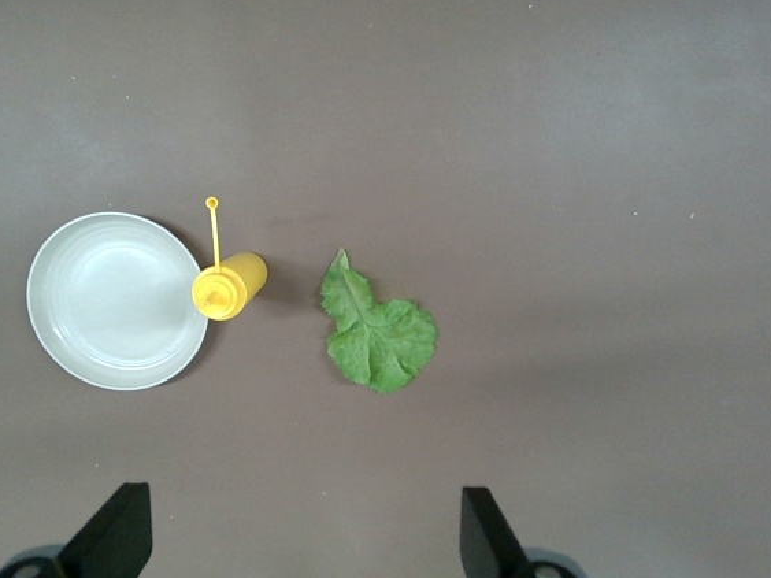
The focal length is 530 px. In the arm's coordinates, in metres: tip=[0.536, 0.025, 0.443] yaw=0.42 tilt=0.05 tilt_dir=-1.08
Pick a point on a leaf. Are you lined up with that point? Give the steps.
Leaf: at (384, 344)
Going straight down, the gripper lands at: (330, 297)
Gap right in the picture ~ 0.059 m
Gap up in the picture ~ -0.056 m
Picture right, in the arm's axes = (cos(yaw), sin(yaw)) = (cos(0.42), sin(0.42)) = (0.913, 0.408)
Picture up, in the arm's axes = (-sin(yaw), cos(yaw)) = (-0.408, 0.913)
Move = gap right * picture right + gap up * picture up = 0.059 * (0.913, 0.408) + (-0.056) * (-0.408, 0.913) = (0.077, -0.027) m
Target = tip + move = (0.536, 0.025) + (0.077, -0.027) = (0.613, -0.002) m
Distance to move = sqrt(0.077**2 + (-0.027)**2) = 0.082 m
Lined up (within 0.02 m)? 0.082 >= 0.02, so no
